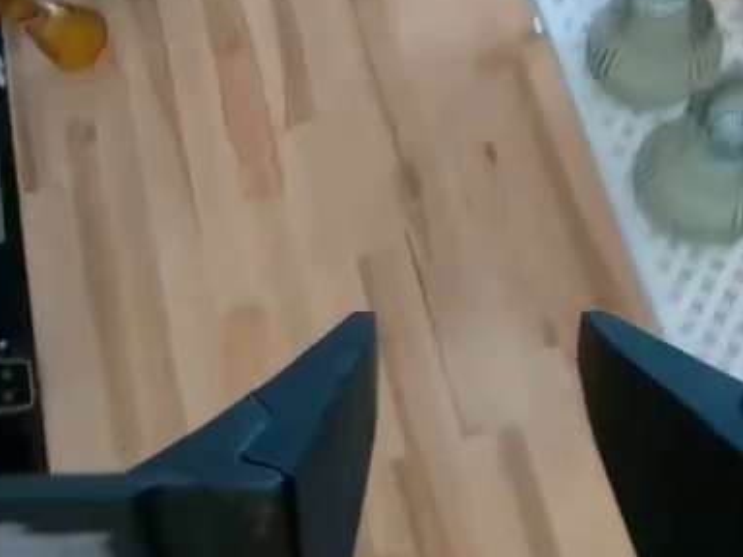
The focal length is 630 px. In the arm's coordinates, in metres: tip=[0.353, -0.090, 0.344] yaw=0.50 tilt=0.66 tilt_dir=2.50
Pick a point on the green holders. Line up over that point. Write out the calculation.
Green holders: at (716, 155)
Spot straight below the gripper: (604, 374)
Error right in the image ≈ 0.064 m
Error up in the image ≈ 0.097 m
Image right, in the arm's axes = (cos(yaw), sin(yaw)) = (cos(0.50), sin(0.50)) = (0.878, 0.479)
Image up, in the arm's axes = (-sin(yaw), cos(yaw)) = (-0.479, 0.878)
Move = error right · image right + error up · image up = 0.064 · (0.878, 0.479) + 0.097 · (-0.479, 0.878) = (0.010, 0.116) m
New position = tip + move = (0.353, -0.090) + (0.010, 0.116) = (0.363, 0.026) m
Length of the move = √(0.010² + 0.116²) = 0.116 m
Lined up to begin with (within 0.02 m)? 0.116 ≥ 0.02, so no
